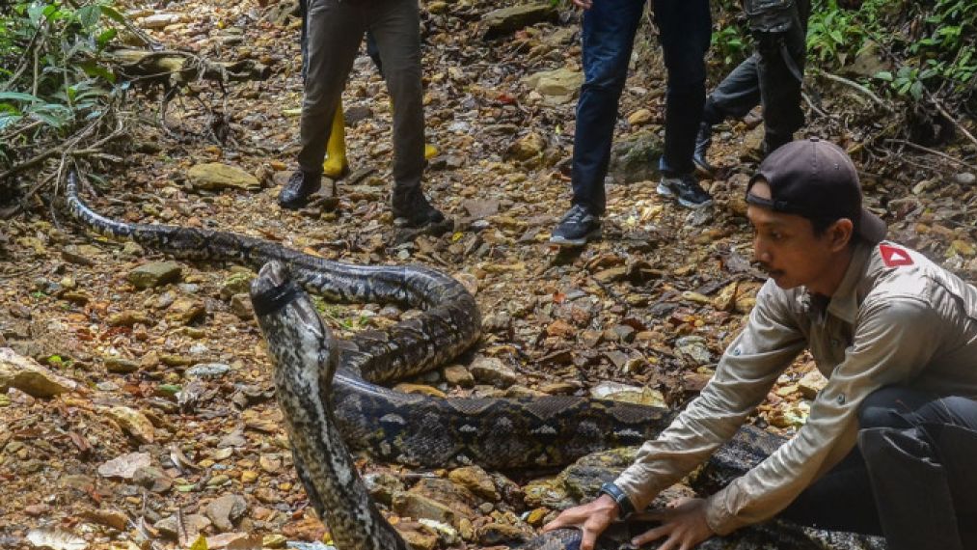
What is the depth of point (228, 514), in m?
4.883
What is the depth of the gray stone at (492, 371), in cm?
703.5
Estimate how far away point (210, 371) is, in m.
6.547
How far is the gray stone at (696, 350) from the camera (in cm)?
709.4
